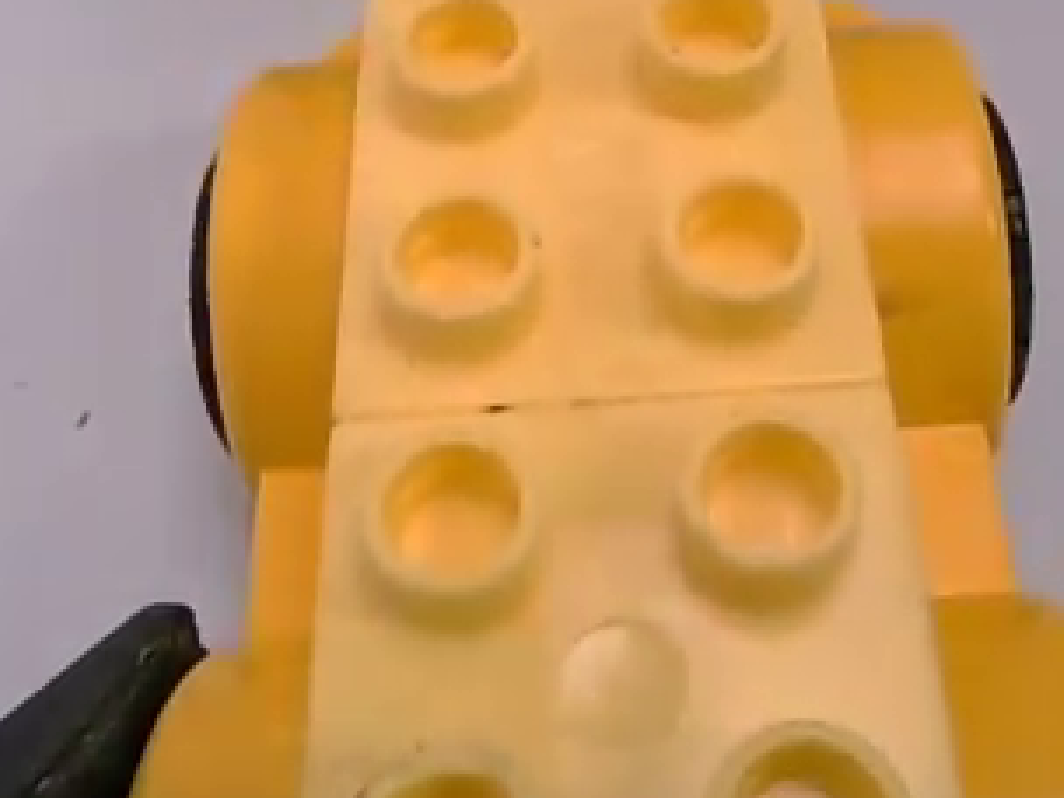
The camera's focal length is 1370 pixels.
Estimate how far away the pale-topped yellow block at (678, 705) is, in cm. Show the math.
Physical size ≈ 3.1 cm
Edges: (313, 705), (943, 705)
Apparent size = 943 - 313 = 630 px
Depth = focal length × physical size / apparent size = 1370 × 3.1 / 630 = 6.7 cm
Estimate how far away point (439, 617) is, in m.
0.07
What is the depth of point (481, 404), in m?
0.08
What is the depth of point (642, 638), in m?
0.07
